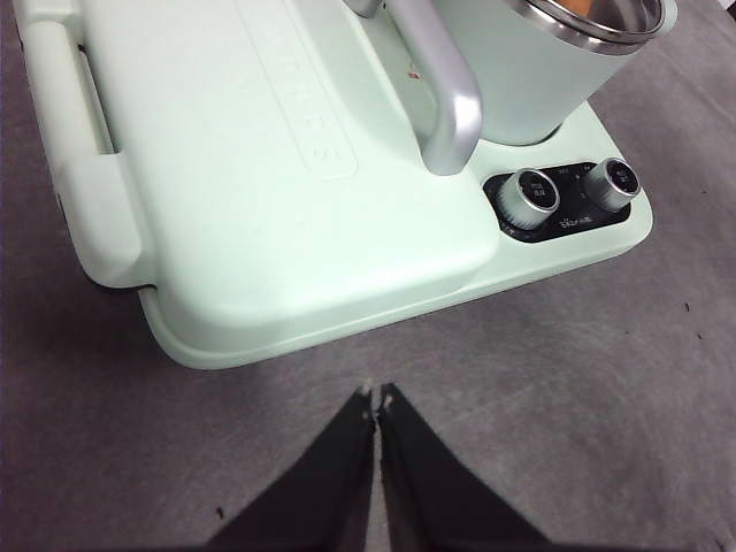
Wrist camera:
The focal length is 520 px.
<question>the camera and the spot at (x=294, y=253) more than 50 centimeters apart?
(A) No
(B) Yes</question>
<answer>(A)</answer>
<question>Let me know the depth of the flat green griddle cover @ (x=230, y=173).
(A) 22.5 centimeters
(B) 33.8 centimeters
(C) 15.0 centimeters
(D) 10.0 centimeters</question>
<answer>(A)</answer>
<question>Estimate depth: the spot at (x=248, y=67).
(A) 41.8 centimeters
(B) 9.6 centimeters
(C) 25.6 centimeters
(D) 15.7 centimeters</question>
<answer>(C)</answer>
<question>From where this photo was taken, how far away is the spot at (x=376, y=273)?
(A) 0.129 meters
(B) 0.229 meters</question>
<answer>(B)</answer>
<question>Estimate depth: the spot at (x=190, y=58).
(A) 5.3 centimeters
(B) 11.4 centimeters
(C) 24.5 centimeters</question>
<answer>(C)</answer>
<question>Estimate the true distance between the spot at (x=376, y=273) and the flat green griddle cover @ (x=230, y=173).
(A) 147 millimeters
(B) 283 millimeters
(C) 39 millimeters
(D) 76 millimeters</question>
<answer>(D)</answer>
